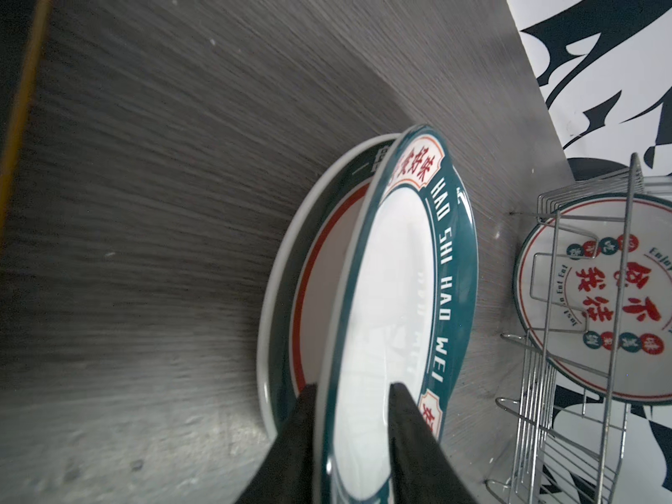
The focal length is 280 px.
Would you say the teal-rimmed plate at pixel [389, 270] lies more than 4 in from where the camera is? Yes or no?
yes
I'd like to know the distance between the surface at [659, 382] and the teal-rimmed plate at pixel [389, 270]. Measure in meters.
~0.30 m
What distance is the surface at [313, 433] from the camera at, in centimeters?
~8 cm
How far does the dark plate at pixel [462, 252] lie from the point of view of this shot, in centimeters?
~22 cm
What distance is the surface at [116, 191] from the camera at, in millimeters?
~98 mm
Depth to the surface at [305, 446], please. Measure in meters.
~0.07 m
